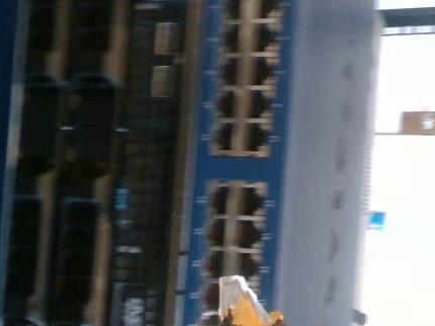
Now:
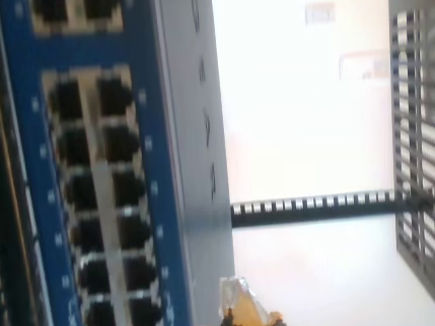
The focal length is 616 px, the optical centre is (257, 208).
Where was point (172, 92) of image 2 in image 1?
[293, 208]
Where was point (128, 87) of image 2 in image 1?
[262, 199]
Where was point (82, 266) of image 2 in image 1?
[205, 320]
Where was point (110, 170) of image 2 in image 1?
[238, 254]
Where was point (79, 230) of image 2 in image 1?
[209, 292]
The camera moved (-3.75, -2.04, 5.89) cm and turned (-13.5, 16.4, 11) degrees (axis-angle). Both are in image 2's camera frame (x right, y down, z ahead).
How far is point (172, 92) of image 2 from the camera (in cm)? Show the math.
Match in image 1: (293, 208)
Lens distortion: small
Corrected for the turn = (293, 208) rotated by (13.5, -16.4, -11) degrees = (97, 68)
Disparity in x = 97 − 172 = -75 px
Pixels from centre = 97 − 257 = -160 px
Depth = (focal length × move right − pixels from centre × move ahead) / disparity = (616 × (-3.75) − (-160) × 5.89) / (-75) = (-2310 − (-942.4)) / (-75) = -1367.6 / (-75) = 18.2 cm
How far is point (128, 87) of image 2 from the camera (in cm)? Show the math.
Match in image 1: (262, 199)
Lens distortion: small
Corrected for the turn = (262, 199) rotated by (13.5, -16.4, -11) degrees = (62, 64)
Disparity in x = 62 − 128 = -66 px
Pixels from centre = 62 − 257 = -195 px
Depth = (focal length × move right − pixels from centre × move ahead) / disparity = (616 × (-3.75) − (-195) × 5.89) / (-66) = (-2310 − (-1148.55)) / (-66) = -1161.45 / (-66) = 17.6 cm
